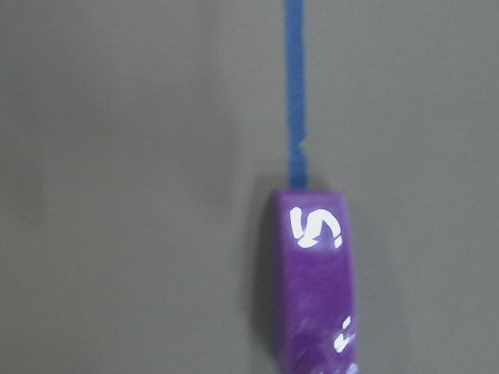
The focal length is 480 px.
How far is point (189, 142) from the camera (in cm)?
24.2
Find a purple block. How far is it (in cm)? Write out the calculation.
Position in the image: (316, 329)
Opposite edges: (277, 284), (352, 283)
Span in pixels = √((352 - 277)² + (284 - 283)²) = 75 px
Actual span ≈ 3.4 cm
Distance from the camera = focal length · actual span / span in pixels = 480 · 3.4 / 75 = 21.8 cm
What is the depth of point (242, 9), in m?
0.24
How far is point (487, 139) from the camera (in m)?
0.25
